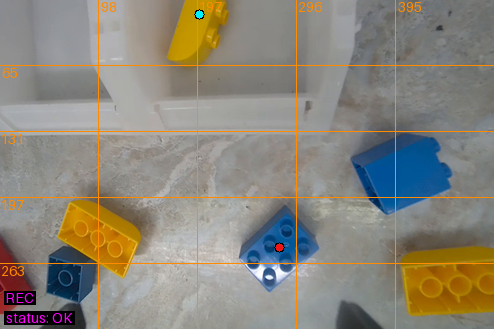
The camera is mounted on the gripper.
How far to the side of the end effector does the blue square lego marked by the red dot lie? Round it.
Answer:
For the fingers to line up with the blue square lego marked by the red dot, the hand should shift 4 centimeters to the right.
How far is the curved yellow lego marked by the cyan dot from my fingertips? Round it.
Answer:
The distance from the fingertips to the curved yellow lego marked by the cyan dot is 16 centimeters.
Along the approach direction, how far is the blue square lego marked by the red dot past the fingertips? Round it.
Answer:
Looking down the gripper's axis, the fingertips are behind the blue square lego marked by the red dot by 10 centimeters.
